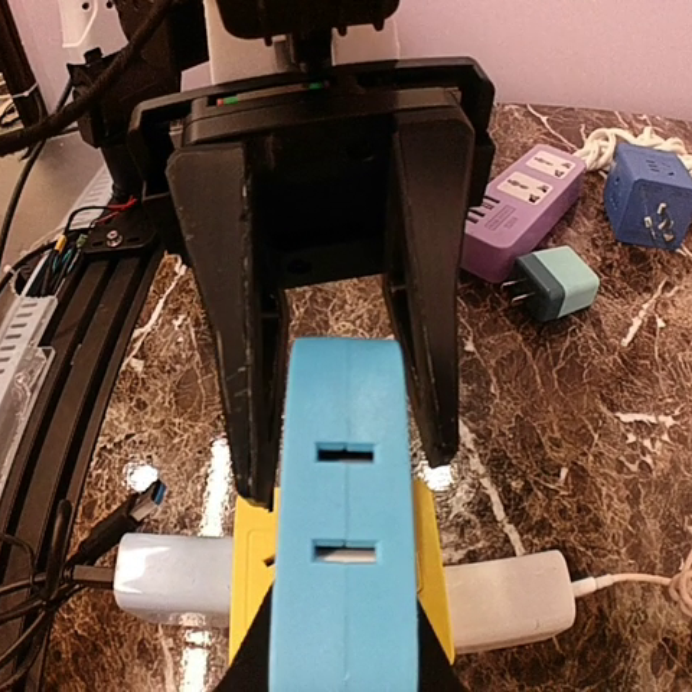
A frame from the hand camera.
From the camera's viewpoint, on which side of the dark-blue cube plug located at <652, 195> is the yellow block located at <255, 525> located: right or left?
left

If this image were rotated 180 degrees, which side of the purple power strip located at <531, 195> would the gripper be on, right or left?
right

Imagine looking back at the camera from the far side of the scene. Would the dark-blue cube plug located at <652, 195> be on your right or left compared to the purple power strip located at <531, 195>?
left

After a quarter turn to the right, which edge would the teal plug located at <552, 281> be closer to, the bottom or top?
bottom

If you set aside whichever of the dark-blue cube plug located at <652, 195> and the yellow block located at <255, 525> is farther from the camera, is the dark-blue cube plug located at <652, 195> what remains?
no

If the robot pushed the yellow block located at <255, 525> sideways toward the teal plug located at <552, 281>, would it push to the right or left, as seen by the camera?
right

